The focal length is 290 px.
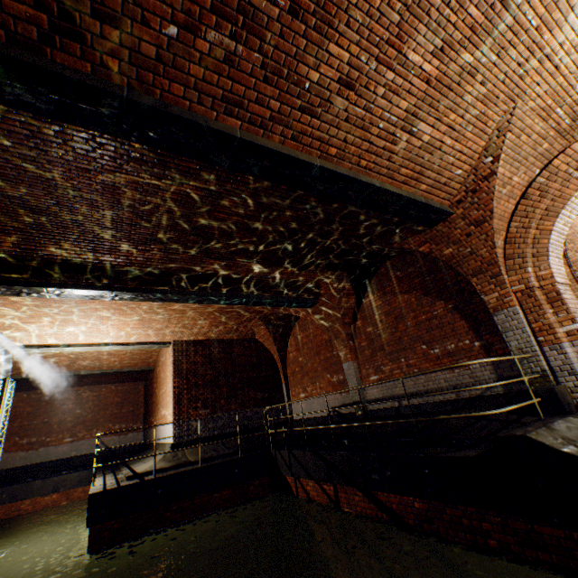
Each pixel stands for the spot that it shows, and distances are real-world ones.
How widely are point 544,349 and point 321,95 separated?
19.6 feet

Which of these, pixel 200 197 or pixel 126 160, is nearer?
pixel 126 160

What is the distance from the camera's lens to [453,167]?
5.23 metres

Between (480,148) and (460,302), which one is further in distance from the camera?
(460,302)

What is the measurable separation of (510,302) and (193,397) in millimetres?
10611

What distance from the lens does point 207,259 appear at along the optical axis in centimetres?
700

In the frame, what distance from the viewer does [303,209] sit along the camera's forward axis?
566cm

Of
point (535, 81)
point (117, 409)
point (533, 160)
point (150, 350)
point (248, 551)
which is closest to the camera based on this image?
point (535, 81)

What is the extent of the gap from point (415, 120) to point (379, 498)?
6892 mm

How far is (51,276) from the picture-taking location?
618cm

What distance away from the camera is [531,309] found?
5.66 meters

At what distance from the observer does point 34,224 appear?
200 inches

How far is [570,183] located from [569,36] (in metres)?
2.74

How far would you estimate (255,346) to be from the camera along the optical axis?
13477mm

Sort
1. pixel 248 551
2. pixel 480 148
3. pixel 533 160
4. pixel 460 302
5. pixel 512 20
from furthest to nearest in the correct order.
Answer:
pixel 248 551 → pixel 460 302 → pixel 533 160 → pixel 480 148 → pixel 512 20

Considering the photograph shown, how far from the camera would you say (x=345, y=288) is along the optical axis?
31.0 ft

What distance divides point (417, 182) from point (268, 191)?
2.74m

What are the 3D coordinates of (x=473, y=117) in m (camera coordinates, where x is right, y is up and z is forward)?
(2.85, 2.64, 4.46)

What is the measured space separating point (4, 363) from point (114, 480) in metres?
4.96

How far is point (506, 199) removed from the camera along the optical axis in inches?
228

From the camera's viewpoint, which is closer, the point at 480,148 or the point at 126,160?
the point at 126,160

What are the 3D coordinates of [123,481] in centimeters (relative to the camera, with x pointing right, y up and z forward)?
(-461, -537, 805)

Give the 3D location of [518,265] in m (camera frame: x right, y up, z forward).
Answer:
(4.67, 0.49, 5.87)
